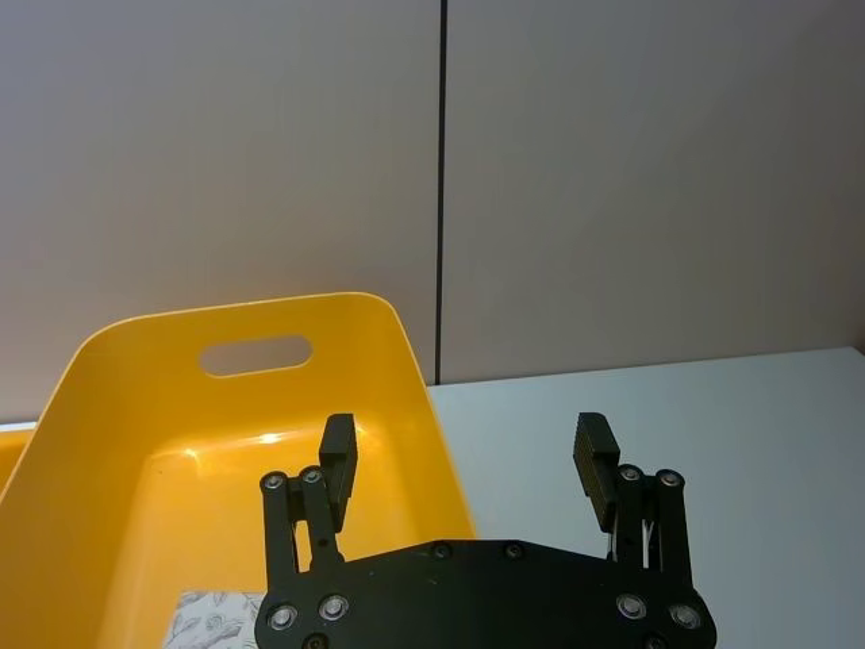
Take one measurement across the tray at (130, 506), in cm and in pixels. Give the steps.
Actual size ≈ 18.7 cm
Edges: (144, 316), (240, 590)
Size in the image = √((240 - 144)² + (590 - 316)²) = 290 px
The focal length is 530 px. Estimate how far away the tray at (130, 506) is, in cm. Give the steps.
Distance = focal length · actual size / size in the image = 530 · 18.7 / 290 = 34.2 cm
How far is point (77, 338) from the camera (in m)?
0.398
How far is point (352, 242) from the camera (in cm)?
38.6
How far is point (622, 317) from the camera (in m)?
0.464
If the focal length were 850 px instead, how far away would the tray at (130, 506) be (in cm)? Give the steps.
Distance = focal length · actual size / size in the image = 850 · 18.7 / 290 = 54.8 cm
